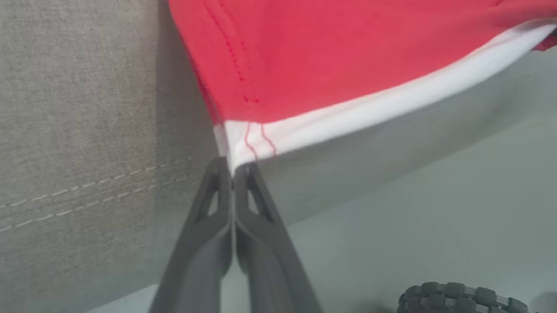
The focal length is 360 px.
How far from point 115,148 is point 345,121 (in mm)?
86

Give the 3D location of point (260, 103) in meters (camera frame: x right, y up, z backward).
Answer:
(-0.007, 0.019, -0.127)

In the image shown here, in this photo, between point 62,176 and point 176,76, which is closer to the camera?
point 62,176

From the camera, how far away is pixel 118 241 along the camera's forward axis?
5.50 inches

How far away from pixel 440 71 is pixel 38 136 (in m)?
0.173

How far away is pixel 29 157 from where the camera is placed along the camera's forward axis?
0.356ft

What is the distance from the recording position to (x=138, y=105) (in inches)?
5.20

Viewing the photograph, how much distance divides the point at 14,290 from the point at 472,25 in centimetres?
23.9

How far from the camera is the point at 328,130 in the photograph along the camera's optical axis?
137mm

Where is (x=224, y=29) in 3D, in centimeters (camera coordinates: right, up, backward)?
(-2.1, 4.8, -13.3)

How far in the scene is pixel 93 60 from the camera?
0.407 ft

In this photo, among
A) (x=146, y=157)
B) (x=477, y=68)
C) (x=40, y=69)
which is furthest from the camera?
(x=477, y=68)

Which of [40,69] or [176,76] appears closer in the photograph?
[40,69]

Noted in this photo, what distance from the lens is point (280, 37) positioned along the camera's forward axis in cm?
14.6

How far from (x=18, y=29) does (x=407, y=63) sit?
16.0cm

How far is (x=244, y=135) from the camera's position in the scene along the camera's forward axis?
0.117m

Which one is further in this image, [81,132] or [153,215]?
[153,215]

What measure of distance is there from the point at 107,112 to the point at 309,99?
0.244 ft

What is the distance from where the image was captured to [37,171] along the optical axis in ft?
0.361

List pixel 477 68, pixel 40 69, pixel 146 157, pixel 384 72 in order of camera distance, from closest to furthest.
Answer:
1. pixel 40 69
2. pixel 146 157
3. pixel 384 72
4. pixel 477 68

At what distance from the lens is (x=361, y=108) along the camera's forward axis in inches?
5.83

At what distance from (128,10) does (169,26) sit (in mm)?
17

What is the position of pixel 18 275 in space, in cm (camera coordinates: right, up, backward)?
(-8.8, -4.1, -11.7)
